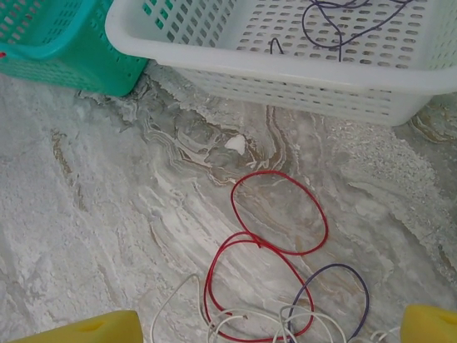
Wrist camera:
Question: Which direction, right or left, gets the teal basket at (54, 42) over to the white basket at (443, 45)?
A) right
B) left
Answer: A

Question: In which vertical direction within the image would the gripper move toward the white basket at (443, 45)?
A) down
B) up
Answer: B

Question: down or up in the image to keep the gripper away from the teal basket at (54, 42)?
A) down
B) up
Answer: A

